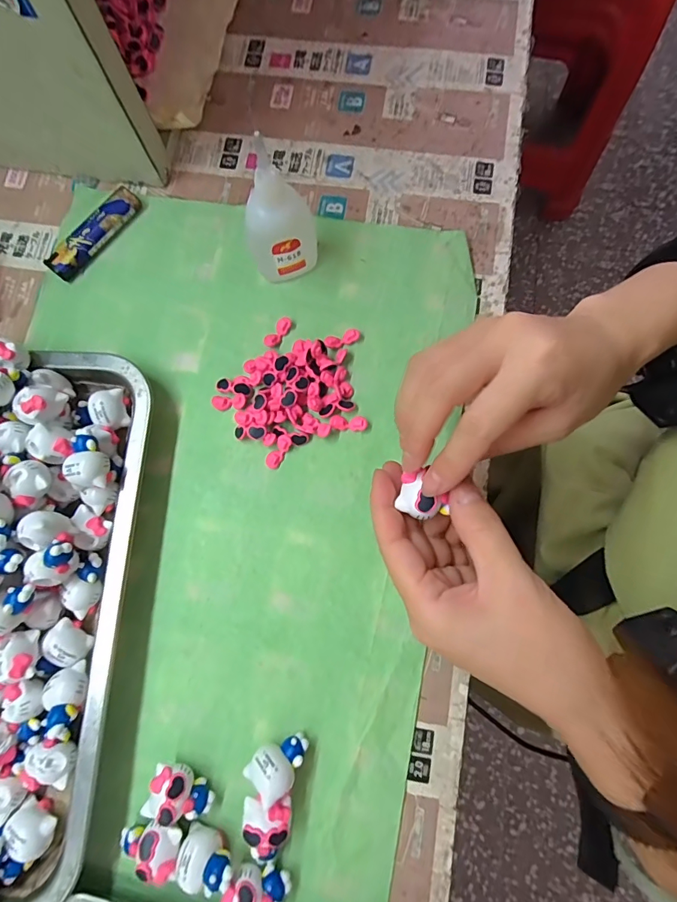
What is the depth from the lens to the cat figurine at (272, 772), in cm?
23.6
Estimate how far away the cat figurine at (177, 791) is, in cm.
23.7
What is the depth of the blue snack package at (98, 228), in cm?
31.2
